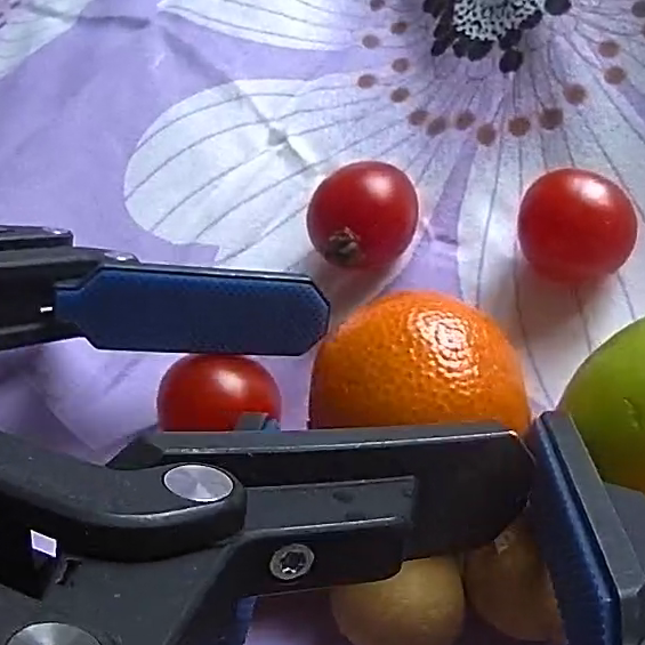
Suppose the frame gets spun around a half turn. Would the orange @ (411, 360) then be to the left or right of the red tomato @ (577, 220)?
right

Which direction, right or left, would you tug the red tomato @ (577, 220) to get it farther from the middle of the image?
right

